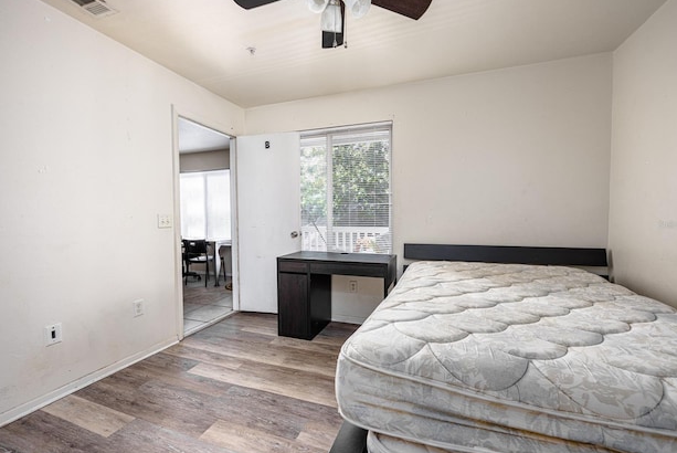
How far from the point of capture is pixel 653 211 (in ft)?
5.67

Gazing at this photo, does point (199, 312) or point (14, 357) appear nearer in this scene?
point (14, 357)

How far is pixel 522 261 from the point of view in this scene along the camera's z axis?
7.75 feet

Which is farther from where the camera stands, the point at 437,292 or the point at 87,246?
the point at 87,246

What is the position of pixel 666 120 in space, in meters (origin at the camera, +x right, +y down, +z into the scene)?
(1.97, -0.63, 1.63)

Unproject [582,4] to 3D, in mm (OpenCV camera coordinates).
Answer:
(1490, -1350, 1657)

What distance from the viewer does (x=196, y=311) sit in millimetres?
3349

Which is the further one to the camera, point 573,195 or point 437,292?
point 573,195

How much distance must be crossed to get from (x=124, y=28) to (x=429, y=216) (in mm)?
2748

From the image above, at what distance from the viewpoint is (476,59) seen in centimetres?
226

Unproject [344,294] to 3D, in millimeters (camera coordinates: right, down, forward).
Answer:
(63, 727, 2996)

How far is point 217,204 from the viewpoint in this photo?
5415 millimetres

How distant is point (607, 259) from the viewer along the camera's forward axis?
2.21m

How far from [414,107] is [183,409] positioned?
295cm

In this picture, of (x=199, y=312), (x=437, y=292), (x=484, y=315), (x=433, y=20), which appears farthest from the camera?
(x=199, y=312)

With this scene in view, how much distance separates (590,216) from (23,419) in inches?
159

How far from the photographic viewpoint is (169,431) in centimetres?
148

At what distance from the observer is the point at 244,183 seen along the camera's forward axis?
3264mm

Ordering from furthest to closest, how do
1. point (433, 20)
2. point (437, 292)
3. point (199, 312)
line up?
point (199, 312) > point (433, 20) > point (437, 292)

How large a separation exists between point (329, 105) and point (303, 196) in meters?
1.03

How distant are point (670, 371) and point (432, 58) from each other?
7.71 ft

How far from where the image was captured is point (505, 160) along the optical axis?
8.00 feet

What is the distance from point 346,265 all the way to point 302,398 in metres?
1.07
